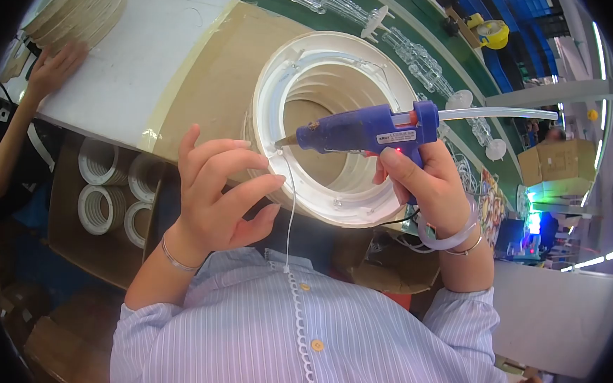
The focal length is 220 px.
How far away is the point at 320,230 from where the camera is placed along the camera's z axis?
58.6cm

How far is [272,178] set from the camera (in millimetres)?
162

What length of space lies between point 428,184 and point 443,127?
421 millimetres

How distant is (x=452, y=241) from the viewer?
165 mm

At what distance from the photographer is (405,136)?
0.462ft

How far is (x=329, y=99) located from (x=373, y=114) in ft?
0.704

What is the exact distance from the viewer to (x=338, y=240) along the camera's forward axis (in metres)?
0.584

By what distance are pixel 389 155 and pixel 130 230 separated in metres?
1.072

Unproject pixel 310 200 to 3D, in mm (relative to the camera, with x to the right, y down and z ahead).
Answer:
(4, 9, 219)

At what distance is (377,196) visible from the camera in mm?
246

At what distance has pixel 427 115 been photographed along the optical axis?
12.4 centimetres

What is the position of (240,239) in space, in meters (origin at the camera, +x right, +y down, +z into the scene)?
(-0.056, 0.041, 0.178)

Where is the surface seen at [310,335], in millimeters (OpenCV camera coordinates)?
(4, 139, 176)

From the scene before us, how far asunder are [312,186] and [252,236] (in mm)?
80

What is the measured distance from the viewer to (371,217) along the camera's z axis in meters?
0.232

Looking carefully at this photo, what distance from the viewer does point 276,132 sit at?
20.0 centimetres
